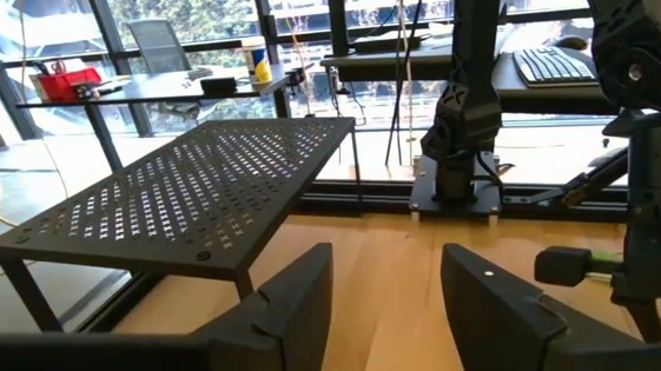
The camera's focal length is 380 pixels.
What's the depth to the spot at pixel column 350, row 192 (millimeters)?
624 millimeters, roughly.
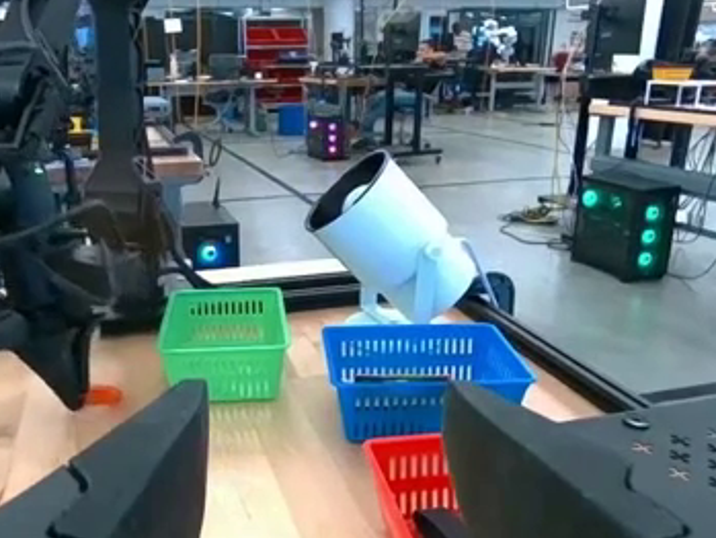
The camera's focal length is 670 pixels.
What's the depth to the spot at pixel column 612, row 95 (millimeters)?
3541 millimeters, roughly.
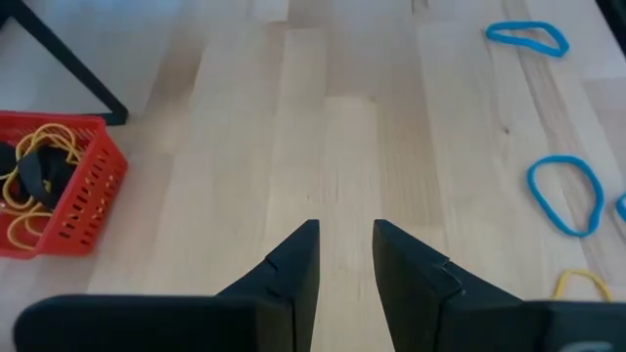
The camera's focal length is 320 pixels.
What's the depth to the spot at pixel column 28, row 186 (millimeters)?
242 millimeters, roughly.
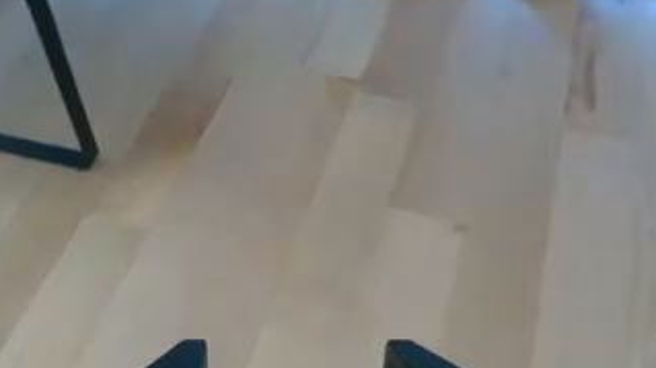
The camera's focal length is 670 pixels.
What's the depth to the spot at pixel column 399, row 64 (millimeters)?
523 millimeters, roughly.
